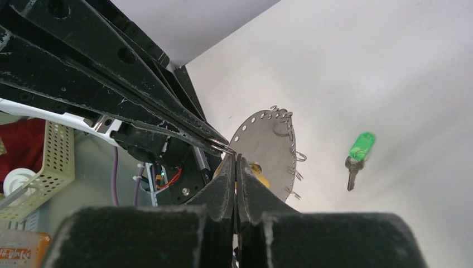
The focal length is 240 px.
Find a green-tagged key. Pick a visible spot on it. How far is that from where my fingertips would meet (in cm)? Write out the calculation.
Where the fingertips would meet: at (235, 161), depth ≈ 14.9 cm
Green-tagged key: at (362, 146), depth ≈ 35.7 cm
Ahead = object depth - fingertip depth = 35.7 - 14.9 = 20.8 cm
Right of the fingertips ≈ 18.6 cm
Down from the fingertips ≈ 0.2 cm
Distance = sqrt(ahead^2 + right^2 + down^2) = sqrt(20.8^2 + 18.6^2 + 0.2^2) = 27.9 cm
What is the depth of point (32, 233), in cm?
50.0
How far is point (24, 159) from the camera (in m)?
0.632
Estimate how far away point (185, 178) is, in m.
0.456
